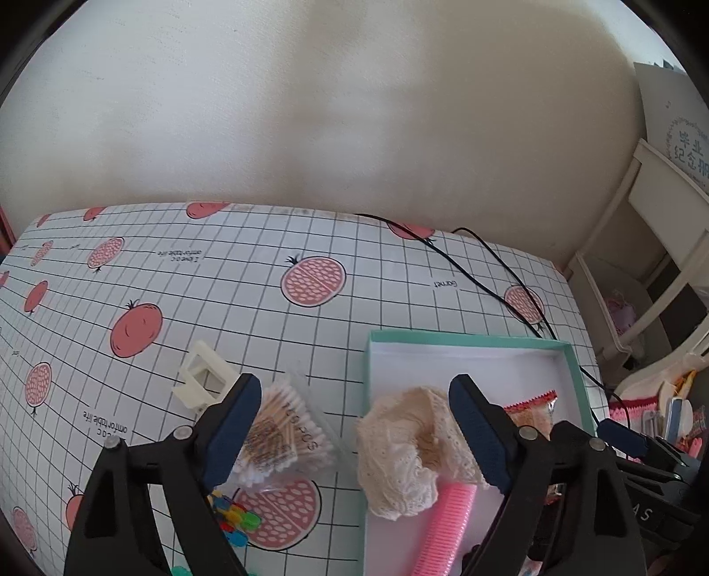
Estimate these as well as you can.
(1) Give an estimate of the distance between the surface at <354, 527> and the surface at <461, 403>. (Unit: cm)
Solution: 13.3
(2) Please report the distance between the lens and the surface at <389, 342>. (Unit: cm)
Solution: 21.8
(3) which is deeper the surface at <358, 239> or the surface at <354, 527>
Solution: surface at <358, 239>
